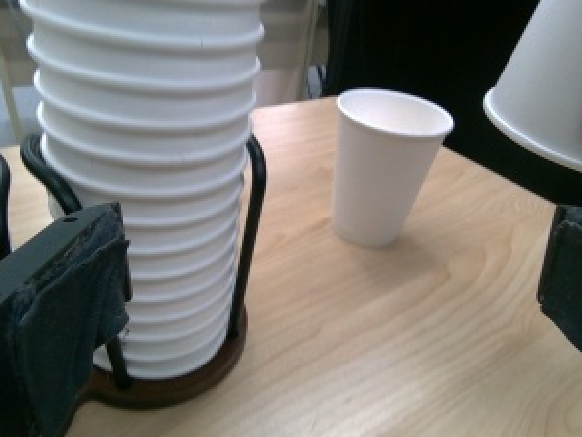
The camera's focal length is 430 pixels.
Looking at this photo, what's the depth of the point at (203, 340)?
9.0 inches

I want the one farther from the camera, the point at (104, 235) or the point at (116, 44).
the point at (116, 44)

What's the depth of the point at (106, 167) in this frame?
6.1 inches

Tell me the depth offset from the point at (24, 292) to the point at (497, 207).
15.0 inches

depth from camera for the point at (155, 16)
5.1 inches

